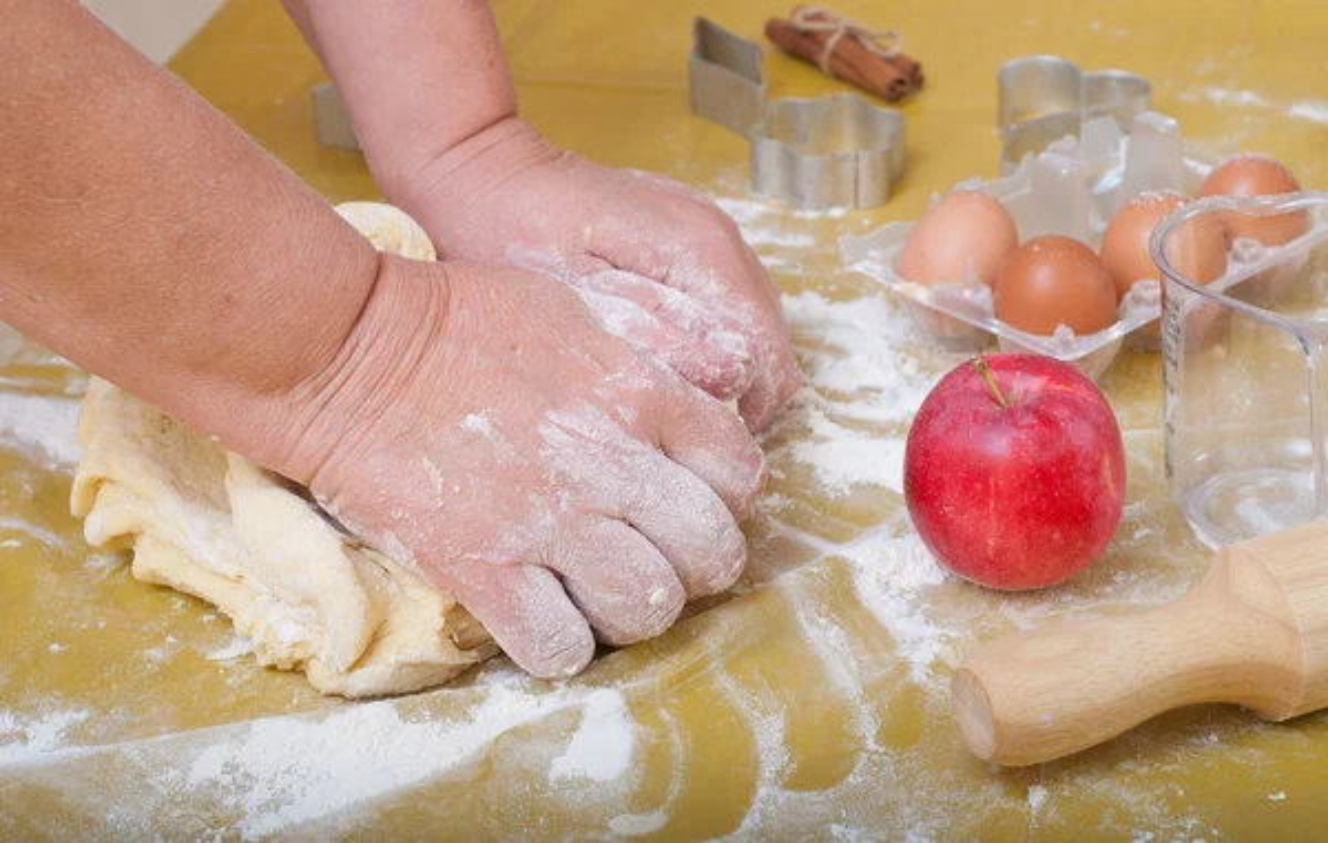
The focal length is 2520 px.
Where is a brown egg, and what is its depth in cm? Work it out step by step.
Position in the image: (1183, 244)
Opposite edges: (1103, 242), (1227, 246)
Span in pixels = sqrt((1227 - 1103)^2 + (246 - 242)^2) = 124 px
Actual span ≈ 4.5 cm
Distance = focal length * actual span / span in pixels = 2520 * 4.5 / 124 = 91.5 cm
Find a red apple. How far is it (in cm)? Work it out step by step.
Position in the image: (1014, 472)
Opposite edges: (1008, 355), (1021, 589)
Span in pixels = sqrt((1021 - 1008)^2 + (589 - 355)^2) = 234 px
Actual span ≈ 7.4 cm
Distance = focal length * actual span / span in pixels = 2520 * 7.4 / 234 = 79.7 cm
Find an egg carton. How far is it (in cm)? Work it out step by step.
Position in the image: (1052, 209)
Opposite edges: (915, 319), (1194, 151)
Span in pixels = sqrt((1194 - 915)^2 + (319 - 151)^2) = 326 px
Actual span ≈ 12.7 cm
Distance = focal length * actual span / span in pixels = 2520 * 12.7 / 326 = 98.2 cm
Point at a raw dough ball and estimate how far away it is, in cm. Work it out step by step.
Position in the image: (268, 545)
Opposite edges: (83, 408), (450, 678)
Span in pixels = sqrt((450 - 83)^2 + (678 - 408)^2) = 456 px
Actual span ≈ 14.7 cm
Distance = focal length * actual span / span in pixels = 2520 * 14.7 / 456 = 81.2 cm
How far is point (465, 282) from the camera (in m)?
0.809
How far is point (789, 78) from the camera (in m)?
1.205
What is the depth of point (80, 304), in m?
0.739
